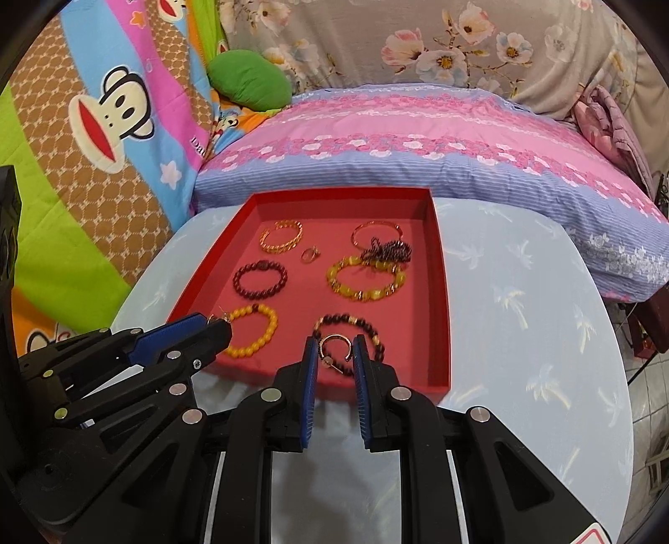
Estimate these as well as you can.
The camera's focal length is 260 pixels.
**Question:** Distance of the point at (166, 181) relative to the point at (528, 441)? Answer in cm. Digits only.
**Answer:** 62.2

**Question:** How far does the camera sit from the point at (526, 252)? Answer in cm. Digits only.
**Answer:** 25.7

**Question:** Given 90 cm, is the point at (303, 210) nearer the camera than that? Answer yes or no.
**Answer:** Yes

